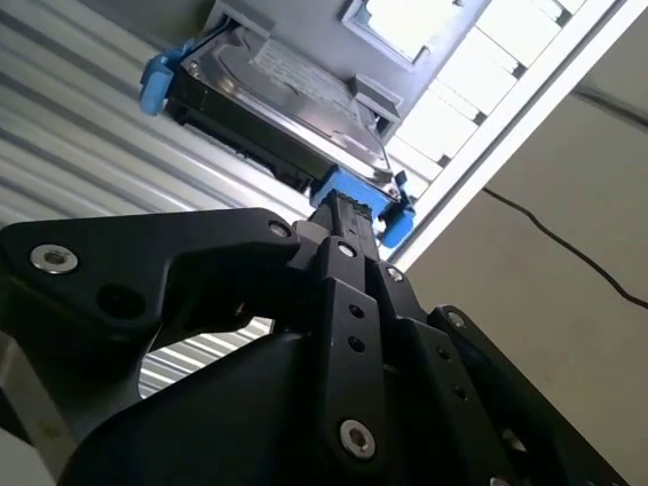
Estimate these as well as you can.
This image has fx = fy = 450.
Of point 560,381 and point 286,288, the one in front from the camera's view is point 286,288.
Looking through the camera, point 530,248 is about 135 centimetres away.
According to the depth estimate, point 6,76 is 31 centimetres from the camera.
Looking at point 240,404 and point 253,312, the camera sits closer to point 240,404.
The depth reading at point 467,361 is 10 centimetres.
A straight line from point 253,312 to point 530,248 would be 140 centimetres long.
